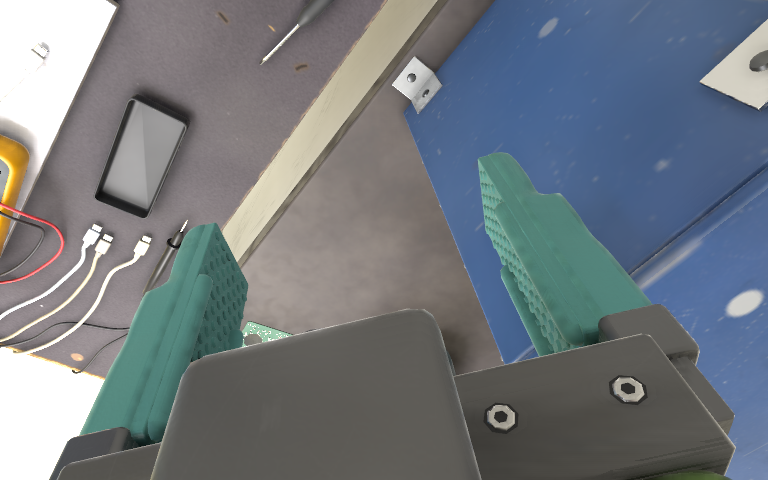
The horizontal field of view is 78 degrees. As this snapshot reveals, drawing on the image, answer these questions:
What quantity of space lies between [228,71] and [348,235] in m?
0.194

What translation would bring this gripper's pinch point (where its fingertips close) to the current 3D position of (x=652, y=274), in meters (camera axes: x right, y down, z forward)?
(0.100, 0.017, 0.002)

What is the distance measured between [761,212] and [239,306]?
0.167 meters

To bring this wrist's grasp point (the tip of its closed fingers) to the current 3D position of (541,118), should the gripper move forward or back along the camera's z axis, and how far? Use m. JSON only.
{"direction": "forward", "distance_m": 0.096}

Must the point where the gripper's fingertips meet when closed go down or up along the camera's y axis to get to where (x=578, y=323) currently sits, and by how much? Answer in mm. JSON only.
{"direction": "down", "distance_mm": 21}

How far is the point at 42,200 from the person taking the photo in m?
0.439

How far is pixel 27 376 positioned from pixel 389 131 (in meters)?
1.764

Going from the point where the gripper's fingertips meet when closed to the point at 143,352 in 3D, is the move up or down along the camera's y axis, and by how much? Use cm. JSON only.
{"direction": "down", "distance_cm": 3.0}

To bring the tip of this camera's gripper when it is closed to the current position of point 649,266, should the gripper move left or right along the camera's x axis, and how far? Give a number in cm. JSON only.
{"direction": "right", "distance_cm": 10.0}

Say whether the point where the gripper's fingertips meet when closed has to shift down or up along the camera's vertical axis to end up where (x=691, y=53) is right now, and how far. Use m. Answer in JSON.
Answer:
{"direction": "up", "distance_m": 0.070}

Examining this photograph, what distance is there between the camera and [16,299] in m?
0.498

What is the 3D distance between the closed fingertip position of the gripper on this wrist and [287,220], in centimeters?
33.4

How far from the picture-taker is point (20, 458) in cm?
184.2

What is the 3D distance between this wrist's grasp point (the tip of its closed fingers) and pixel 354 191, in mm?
315

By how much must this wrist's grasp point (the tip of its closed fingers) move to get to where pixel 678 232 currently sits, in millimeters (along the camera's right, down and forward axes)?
(109, 3, 2)

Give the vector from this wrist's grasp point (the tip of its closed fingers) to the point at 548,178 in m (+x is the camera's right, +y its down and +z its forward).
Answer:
(0.087, -0.024, 0.068)

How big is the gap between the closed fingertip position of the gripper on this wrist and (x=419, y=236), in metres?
0.355

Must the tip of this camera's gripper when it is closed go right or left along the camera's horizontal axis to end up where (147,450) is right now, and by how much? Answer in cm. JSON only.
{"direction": "left", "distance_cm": 2.8}

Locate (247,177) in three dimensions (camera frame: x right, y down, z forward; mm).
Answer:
(-129, -59, 448)

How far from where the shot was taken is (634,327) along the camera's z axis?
83mm
